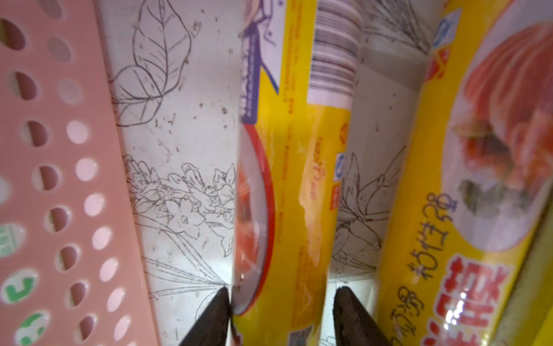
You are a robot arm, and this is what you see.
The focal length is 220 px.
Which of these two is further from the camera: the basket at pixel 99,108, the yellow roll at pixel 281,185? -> The basket is farther.
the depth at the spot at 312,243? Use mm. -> About 73 millimetres from the camera.
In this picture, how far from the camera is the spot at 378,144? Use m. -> It's 0.100 metres away.
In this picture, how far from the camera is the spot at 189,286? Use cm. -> The camera is 12.9 centimetres from the spot at 189,286.
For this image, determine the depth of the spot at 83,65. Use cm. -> Roughly 9.8 centimetres from the viewpoint.
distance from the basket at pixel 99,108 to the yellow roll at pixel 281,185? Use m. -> 0.095 metres or so.
